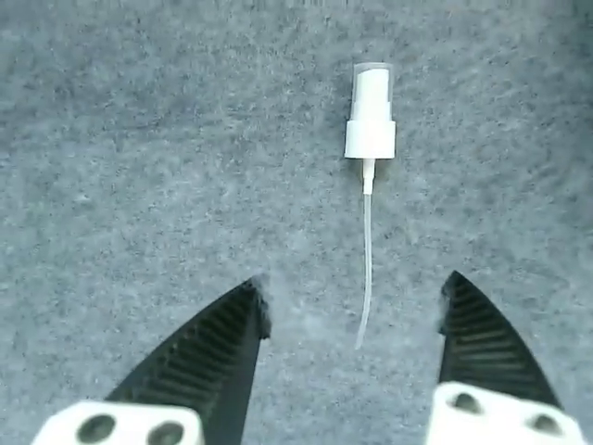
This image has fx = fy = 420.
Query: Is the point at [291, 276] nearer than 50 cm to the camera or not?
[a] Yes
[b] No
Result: [a]
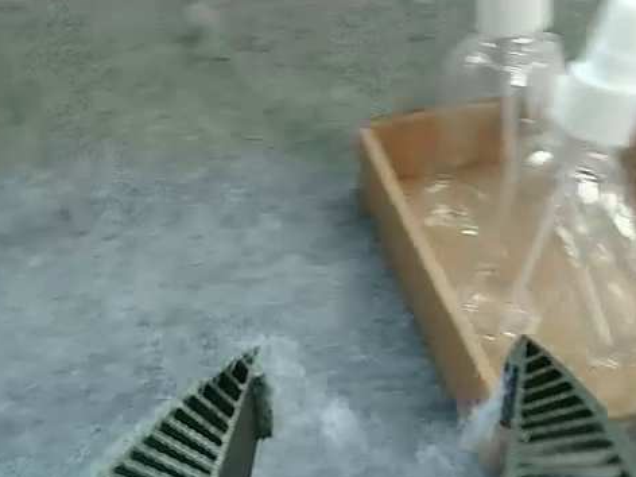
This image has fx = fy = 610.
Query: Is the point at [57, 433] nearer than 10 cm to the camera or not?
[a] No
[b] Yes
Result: [a]
